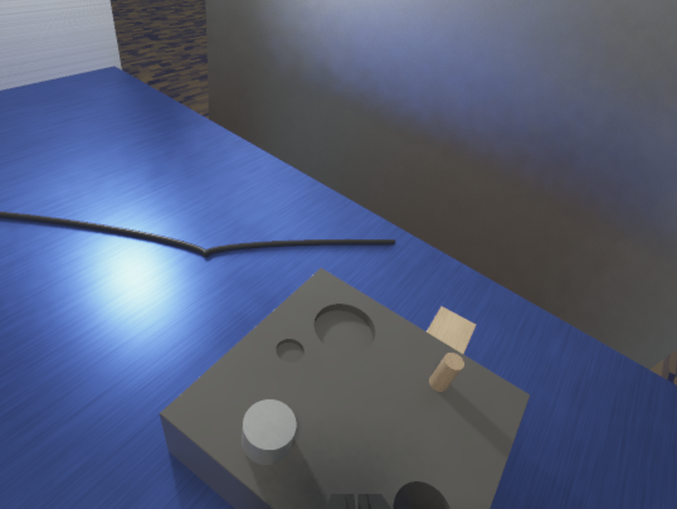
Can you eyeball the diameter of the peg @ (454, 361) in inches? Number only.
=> 0.6
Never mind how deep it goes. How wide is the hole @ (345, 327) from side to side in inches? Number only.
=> 2.0
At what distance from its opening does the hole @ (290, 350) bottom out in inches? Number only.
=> 0.2
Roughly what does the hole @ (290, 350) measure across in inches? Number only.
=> 0.8
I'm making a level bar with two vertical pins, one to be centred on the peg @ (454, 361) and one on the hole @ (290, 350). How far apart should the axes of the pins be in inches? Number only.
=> 4.5
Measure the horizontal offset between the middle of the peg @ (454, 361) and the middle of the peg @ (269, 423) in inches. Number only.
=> 5.3
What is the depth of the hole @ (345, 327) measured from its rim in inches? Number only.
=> 0.4
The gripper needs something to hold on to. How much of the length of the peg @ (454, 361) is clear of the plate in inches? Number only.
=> 1.2
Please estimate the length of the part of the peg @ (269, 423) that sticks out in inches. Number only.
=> 0.9
